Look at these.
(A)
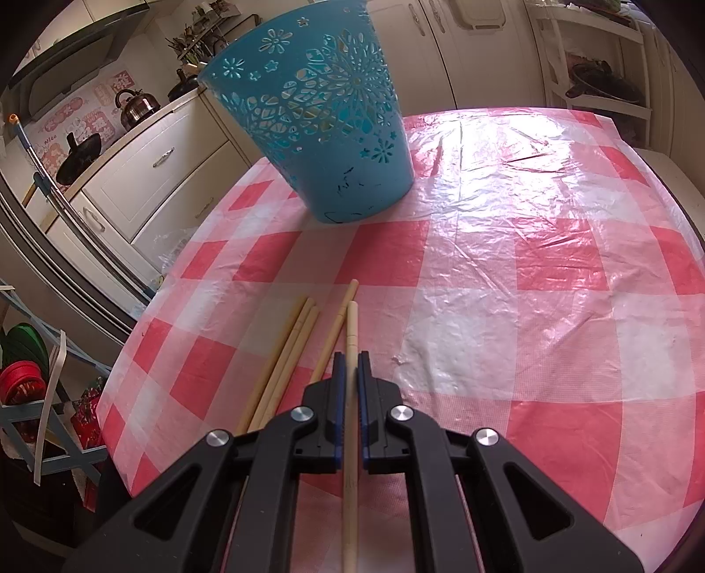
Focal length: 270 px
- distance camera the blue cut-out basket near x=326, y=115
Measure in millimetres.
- About 133 mm.
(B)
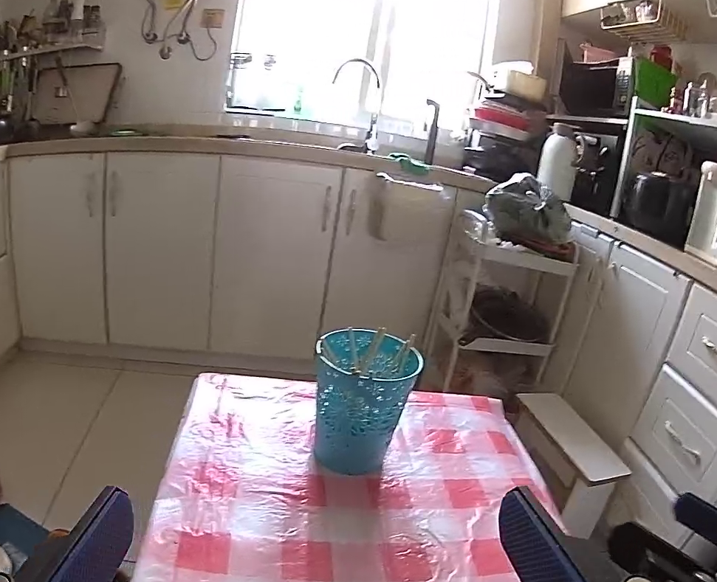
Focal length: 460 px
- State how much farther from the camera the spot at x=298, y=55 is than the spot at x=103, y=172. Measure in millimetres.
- About 528 mm.
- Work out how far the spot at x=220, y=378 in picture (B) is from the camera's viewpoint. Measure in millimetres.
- About 698 mm.
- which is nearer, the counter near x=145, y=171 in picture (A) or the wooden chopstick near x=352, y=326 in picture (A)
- The wooden chopstick.
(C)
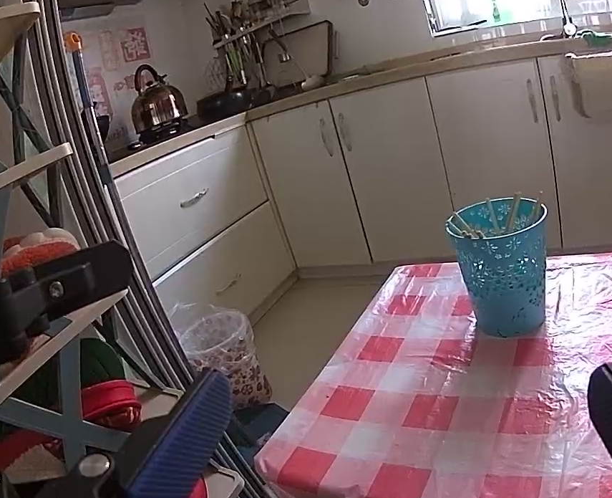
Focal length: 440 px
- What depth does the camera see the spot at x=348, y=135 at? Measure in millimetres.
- About 1531 mm.
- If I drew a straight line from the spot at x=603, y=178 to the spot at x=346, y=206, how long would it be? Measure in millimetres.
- About 931 mm.
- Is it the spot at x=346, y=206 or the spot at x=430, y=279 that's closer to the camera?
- The spot at x=430, y=279.
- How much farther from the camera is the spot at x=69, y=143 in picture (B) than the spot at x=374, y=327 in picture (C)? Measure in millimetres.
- 496 mm.
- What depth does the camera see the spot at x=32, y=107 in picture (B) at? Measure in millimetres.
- About 1382 mm.
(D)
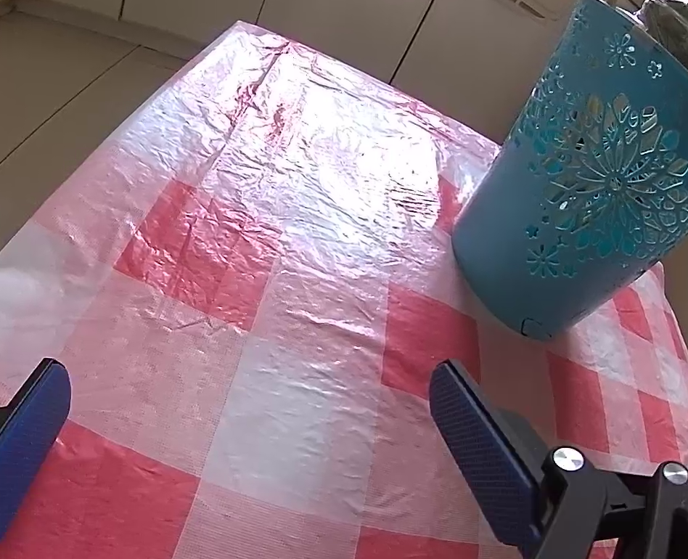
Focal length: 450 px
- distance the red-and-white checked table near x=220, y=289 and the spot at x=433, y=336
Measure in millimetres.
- About 97 mm.
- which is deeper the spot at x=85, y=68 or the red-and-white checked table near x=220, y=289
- The spot at x=85, y=68.
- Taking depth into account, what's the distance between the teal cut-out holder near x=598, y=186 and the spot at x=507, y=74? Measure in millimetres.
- About 1001 mm.
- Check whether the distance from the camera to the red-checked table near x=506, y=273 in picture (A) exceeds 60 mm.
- Yes.
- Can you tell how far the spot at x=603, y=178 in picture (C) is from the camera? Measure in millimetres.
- About 1142 mm.
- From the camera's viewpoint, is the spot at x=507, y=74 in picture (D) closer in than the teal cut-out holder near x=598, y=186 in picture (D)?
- No.
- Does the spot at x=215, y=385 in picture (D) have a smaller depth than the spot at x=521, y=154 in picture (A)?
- Yes.
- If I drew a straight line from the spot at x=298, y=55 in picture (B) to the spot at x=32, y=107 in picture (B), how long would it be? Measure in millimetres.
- About 1113 mm.
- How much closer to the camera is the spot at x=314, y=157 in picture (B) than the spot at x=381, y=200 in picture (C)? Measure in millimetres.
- 274 mm.
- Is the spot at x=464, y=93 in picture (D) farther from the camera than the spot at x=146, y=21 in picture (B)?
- No.
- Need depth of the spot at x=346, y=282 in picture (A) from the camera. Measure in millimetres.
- About 166 mm.
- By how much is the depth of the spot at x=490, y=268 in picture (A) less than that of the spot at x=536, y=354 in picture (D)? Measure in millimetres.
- 99 mm.
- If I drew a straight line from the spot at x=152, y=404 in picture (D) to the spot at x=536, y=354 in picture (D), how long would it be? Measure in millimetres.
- About 196 mm.
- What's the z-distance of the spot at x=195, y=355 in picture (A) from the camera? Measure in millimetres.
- About 181 mm.
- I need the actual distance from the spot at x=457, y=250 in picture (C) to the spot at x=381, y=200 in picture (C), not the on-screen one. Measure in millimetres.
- About 1087 mm.
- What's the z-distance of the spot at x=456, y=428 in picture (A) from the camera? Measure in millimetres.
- About 93 mm.
